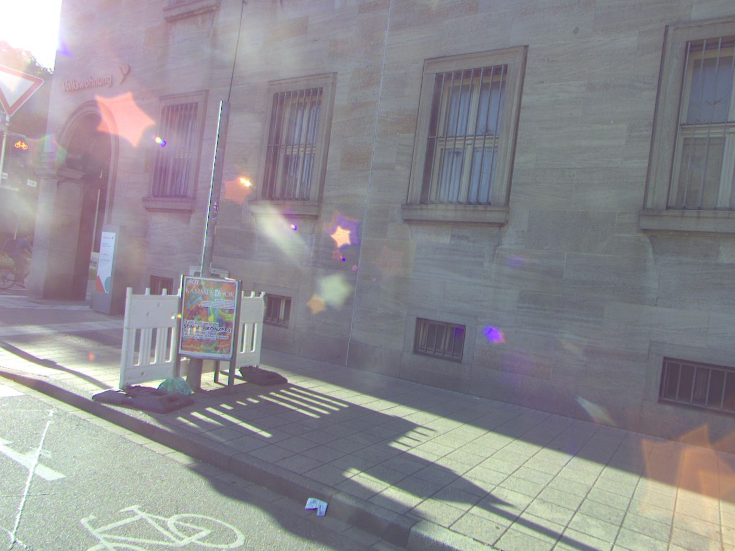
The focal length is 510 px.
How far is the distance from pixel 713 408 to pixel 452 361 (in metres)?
3.26

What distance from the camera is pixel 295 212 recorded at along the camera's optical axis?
9.13 metres

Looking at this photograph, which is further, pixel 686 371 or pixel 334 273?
pixel 334 273

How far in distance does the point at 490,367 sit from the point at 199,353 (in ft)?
12.4

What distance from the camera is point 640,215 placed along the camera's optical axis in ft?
20.1

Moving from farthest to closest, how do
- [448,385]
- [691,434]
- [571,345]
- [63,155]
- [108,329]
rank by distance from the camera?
[63,155] → [108,329] → [448,385] → [571,345] → [691,434]

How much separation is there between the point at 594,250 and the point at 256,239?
236 inches

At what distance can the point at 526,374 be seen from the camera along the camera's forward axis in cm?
673

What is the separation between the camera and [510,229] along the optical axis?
23.1 feet

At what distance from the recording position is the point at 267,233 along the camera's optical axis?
31.7 ft

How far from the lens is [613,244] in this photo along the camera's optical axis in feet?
20.6

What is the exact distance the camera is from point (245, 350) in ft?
22.7

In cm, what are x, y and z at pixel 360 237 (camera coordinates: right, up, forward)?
(-10, 59, 843)

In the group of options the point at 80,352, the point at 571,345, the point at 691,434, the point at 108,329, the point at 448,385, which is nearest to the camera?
the point at 691,434

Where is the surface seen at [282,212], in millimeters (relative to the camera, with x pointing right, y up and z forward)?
(-1499, 1078, 9312)

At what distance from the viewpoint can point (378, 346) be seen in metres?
8.05

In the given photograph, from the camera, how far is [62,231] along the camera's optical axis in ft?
47.0

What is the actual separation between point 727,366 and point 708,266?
42.9 inches

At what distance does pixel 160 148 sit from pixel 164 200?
129 cm

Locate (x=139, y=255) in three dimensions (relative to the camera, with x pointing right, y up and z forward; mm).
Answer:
(-5076, 431, 11806)

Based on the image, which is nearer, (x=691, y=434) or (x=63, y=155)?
(x=691, y=434)

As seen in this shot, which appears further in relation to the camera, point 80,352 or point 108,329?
point 108,329

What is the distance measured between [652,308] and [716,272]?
76cm
